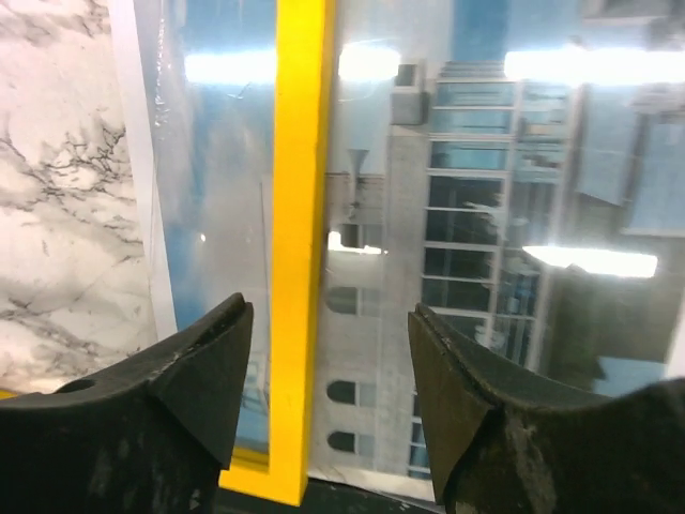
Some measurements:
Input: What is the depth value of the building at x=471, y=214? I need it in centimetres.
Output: 20.2 centimetres
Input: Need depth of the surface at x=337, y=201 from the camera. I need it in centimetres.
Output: 21.3 centimetres
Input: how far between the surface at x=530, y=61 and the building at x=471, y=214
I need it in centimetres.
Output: 7.0 centimetres
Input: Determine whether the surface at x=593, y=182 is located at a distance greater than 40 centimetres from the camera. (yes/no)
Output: no
